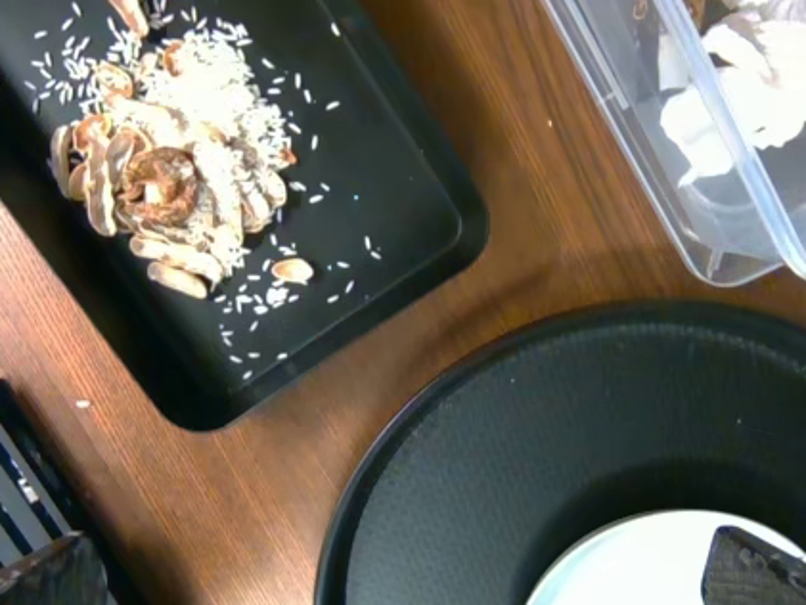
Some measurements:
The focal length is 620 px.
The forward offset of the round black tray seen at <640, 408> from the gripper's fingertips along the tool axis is 9 in.
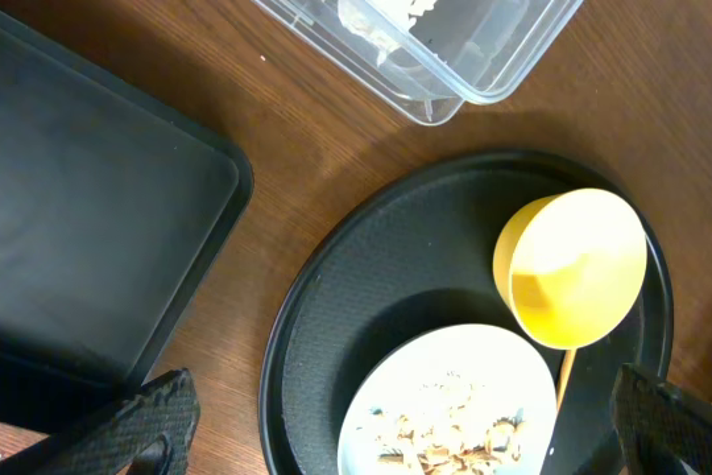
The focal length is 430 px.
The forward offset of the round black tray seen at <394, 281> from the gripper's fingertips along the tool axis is 8 in.
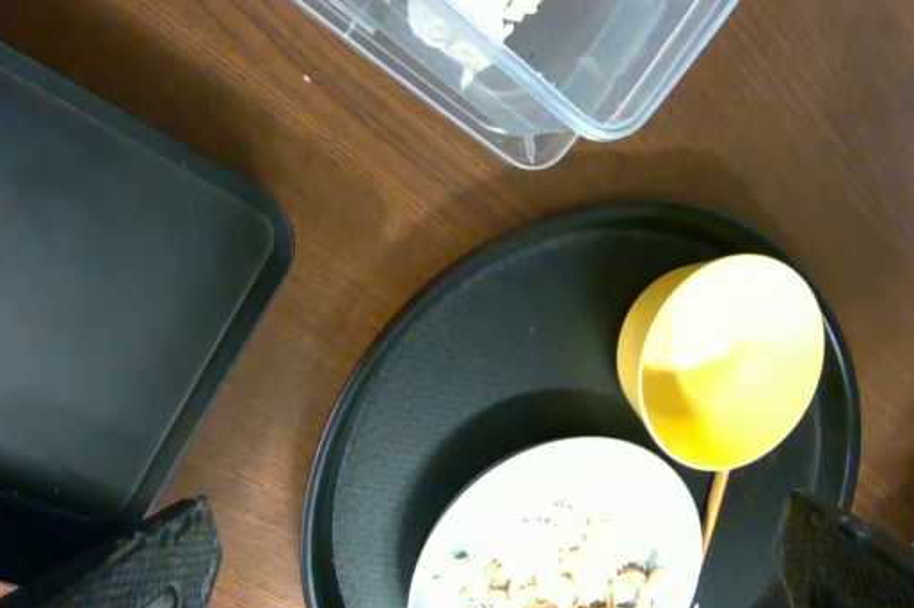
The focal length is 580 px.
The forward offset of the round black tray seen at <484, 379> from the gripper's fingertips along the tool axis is 8 in.
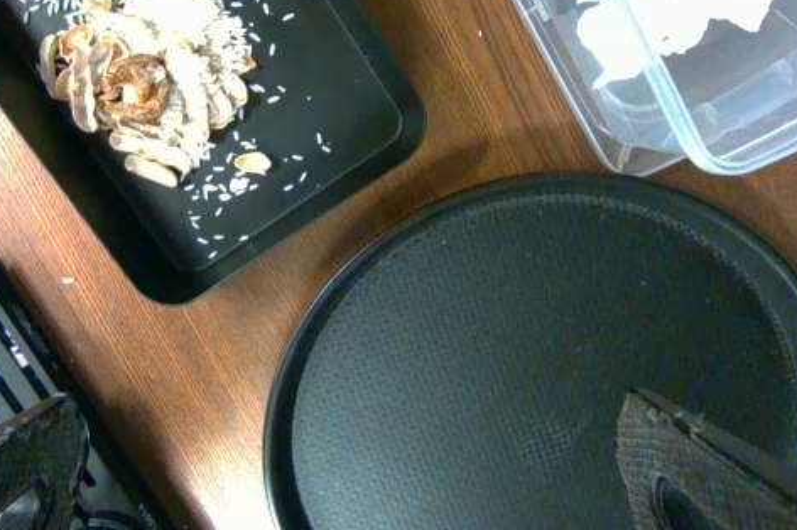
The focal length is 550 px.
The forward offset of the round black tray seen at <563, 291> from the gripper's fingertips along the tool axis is 9 in.
